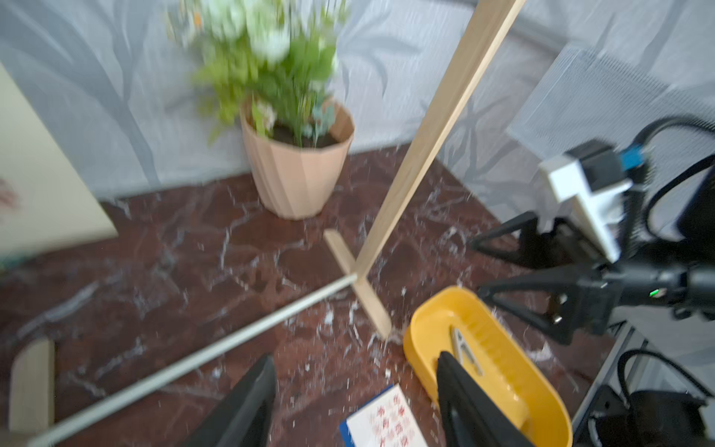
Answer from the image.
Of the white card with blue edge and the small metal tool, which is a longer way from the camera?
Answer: the small metal tool
